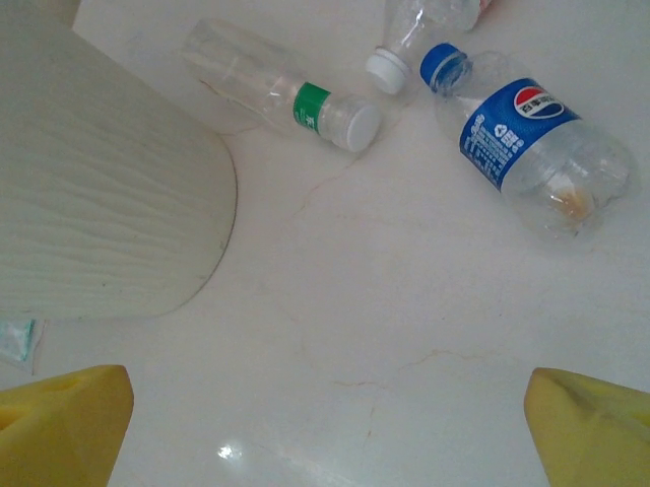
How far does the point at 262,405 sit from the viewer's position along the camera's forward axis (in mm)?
333

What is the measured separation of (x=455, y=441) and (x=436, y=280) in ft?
0.347

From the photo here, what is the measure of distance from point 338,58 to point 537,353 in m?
0.294

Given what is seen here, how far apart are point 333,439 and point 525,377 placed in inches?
5.65

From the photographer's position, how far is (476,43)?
303 mm

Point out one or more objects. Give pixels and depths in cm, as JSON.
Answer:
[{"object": "blue-labelled bottle", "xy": [527, 142], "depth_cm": 21.7}]

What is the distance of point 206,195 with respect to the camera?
0.352 m

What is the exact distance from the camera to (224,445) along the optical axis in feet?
1.128

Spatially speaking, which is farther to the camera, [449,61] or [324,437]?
[324,437]

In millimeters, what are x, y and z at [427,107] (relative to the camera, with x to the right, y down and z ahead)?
(82, -108, 314)

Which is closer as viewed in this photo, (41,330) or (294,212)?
(294,212)

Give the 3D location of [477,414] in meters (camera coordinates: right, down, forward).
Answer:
(0.099, 0.109, 0.253)

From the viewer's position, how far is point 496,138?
0.229 meters

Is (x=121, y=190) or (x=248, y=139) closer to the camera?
(x=121, y=190)

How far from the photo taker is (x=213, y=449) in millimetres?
349

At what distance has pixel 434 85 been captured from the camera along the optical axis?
28.6 centimetres

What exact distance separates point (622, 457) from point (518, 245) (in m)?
0.214

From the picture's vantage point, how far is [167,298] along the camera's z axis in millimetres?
367
